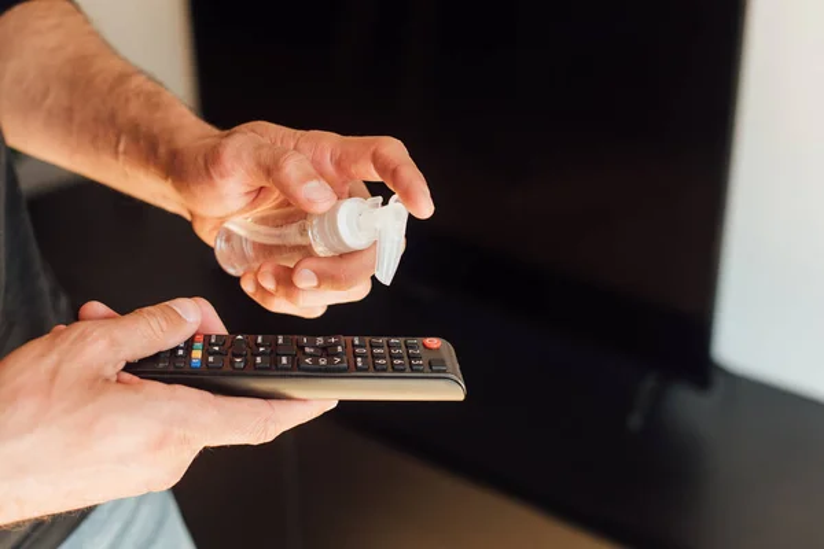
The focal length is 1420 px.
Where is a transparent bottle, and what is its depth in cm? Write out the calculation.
Position in the image: (315, 235)
Opposite edges: (214, 244), (405, 227)
Apparent size = √((405 − 214)² + (244 − 227)²) = 192 px
Actual size ≈ 10.6 cm
Depth = focal length × actual size / apparent size = 1420 × 10.6 / 192 = 78.4 cm
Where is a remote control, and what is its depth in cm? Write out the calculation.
Position in the image: (312, 367)
Opposite edges: (128, 364), (460, 375)
Apparent size = √((460 − 128)² + (375 − 364)²) = 332 px
Actual size ≈ 17.3 cm
Depth = focal length × actual size / apparent size = 1420 × 17.3 / 332 = 74.0 cm
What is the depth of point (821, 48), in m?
1.028
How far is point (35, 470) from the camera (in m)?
0.674
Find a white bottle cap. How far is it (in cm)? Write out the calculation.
Position in the image: (364, 231)
Opposite edges: (313, 223), (403, 238)
Apparent size = √((403 − 313)² + (238 − 223)²) = 91 px
Actual size ≈ 4.8 cm
Depth = focal length × actual size / apparent size = 1420 × 4.8 / 91 = 74.9 cm
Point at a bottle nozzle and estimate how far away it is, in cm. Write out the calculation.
Position in the image: (387, 235)
Opposite edges: (387, 284), (389, 199)
Apparent size = √((389 − 387)² + (284 − 199)²) = 85 px
Actual size ≈ 4.5 cm
Depth = focal length × actual size / apparent size = 1420 × 4.5 / 85 = 75.2 cm
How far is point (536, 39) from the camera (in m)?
1.073
